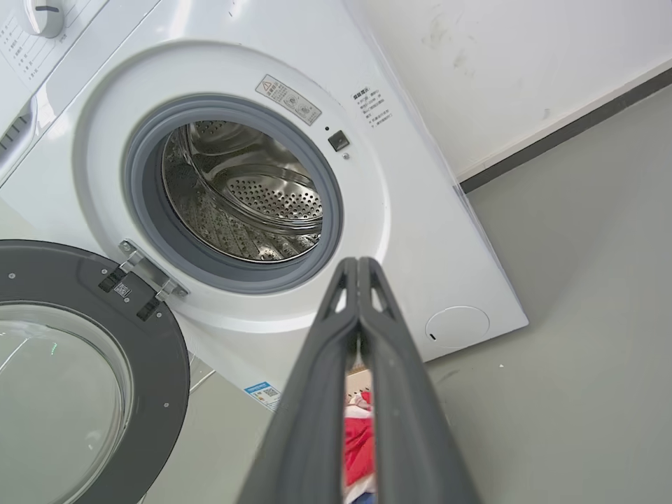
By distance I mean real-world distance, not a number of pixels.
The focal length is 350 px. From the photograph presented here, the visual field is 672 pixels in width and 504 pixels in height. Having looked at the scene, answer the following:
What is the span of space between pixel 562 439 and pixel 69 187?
0.813 m

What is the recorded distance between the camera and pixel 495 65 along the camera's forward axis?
2.872 ft

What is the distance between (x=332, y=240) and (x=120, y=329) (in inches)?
14.52

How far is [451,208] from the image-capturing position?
482 millimetres

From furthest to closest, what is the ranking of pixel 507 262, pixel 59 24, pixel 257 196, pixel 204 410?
pixel 204 410 → pixel 257 196 → pixel 507 262 → pixel 59 24

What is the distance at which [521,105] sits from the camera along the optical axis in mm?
921

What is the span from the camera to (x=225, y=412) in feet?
3.446

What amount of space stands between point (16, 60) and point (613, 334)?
0.935 m

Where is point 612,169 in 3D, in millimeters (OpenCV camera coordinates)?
(655, -196, 776)

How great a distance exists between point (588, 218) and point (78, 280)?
3.172 ft

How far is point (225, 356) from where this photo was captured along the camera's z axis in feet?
2.389

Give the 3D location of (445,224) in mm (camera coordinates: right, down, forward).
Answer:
(159, -41, 497)

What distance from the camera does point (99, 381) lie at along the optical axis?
1.759 feet

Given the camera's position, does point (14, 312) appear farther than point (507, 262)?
No

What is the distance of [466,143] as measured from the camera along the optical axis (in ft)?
3.279

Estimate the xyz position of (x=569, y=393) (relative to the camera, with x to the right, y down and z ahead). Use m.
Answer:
(0.357, 0.217, 0.508)

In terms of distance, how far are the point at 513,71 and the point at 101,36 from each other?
35.83 inches

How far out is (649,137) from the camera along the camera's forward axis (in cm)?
76.9

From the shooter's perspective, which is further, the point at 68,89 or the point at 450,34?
the point at 450,34

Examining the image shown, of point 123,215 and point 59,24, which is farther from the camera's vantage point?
point 123,215

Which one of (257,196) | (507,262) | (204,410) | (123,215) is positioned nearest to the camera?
(123,215)

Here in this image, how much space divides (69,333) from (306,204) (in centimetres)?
57.9

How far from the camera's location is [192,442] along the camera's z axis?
1.048 m
